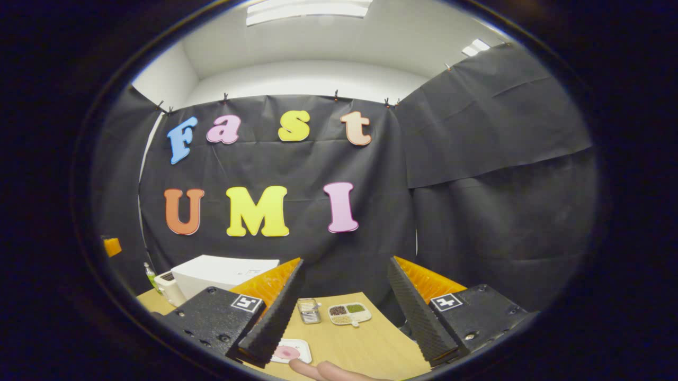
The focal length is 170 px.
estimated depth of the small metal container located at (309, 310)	498 mm.
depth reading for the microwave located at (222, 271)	466 mm.
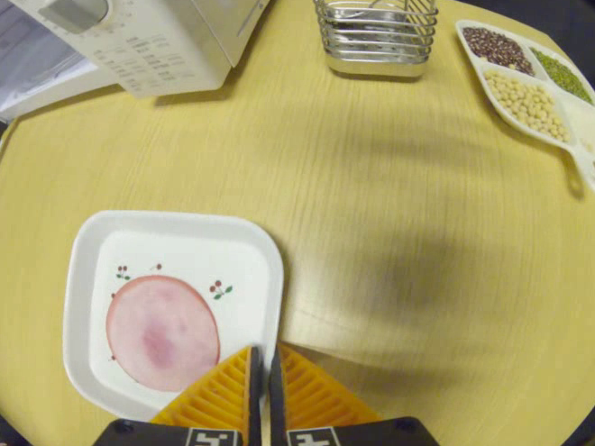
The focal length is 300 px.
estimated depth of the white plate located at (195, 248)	158 mm.
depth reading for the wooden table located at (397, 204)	153 mm.
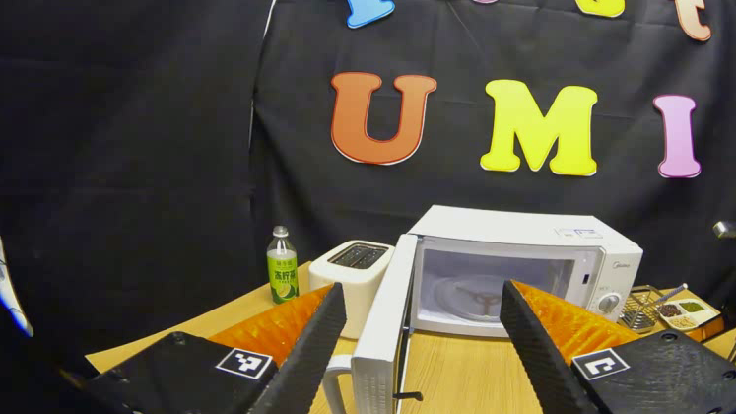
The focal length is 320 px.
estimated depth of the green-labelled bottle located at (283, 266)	598 mm.
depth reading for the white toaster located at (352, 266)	547 mm.
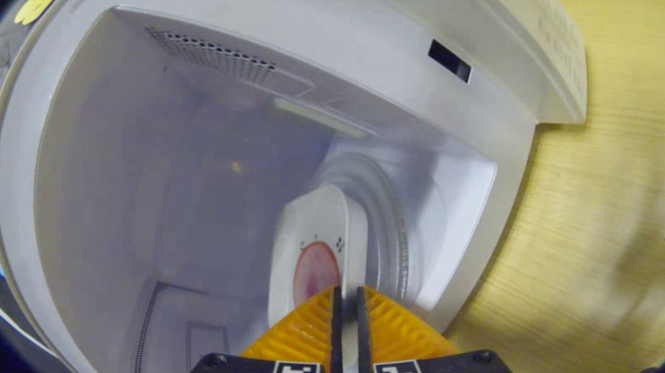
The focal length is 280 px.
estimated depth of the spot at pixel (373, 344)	84 mm.
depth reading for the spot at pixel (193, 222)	320 mm.
